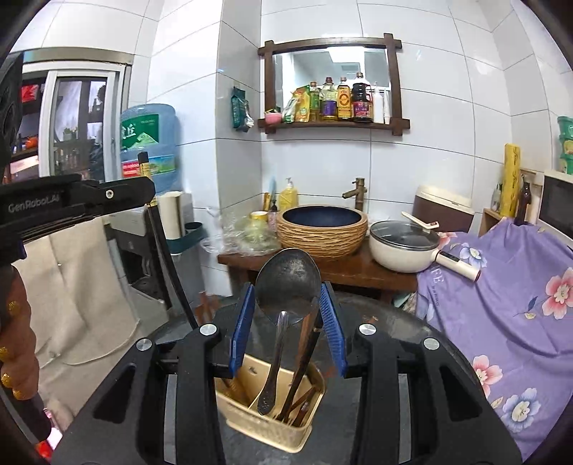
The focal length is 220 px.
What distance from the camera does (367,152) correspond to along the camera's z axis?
0.995m

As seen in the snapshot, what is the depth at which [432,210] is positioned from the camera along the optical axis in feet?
2.480

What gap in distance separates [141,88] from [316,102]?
3.099 ft

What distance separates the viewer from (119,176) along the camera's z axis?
85.0cm

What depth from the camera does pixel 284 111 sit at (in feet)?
3.218

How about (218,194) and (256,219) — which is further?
(256,219)

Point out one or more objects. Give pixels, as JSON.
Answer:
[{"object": "cream caddy", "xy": [271, 425]}]

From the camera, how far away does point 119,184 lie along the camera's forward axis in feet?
0.337

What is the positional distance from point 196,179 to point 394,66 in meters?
1.104

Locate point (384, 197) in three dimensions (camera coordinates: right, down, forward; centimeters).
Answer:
(50.1, -16.7, 103.5)

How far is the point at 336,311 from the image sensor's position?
0.088 meters

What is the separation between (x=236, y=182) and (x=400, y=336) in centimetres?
89.4

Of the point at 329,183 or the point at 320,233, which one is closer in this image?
the point at 320,233

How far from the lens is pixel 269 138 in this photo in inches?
44.93

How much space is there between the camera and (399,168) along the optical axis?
3.157 ft

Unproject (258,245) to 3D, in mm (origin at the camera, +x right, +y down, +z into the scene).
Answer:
(-117, 60, 910)

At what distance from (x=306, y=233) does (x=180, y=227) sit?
1.532 ft

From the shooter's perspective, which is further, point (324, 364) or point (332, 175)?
point (332, 175)
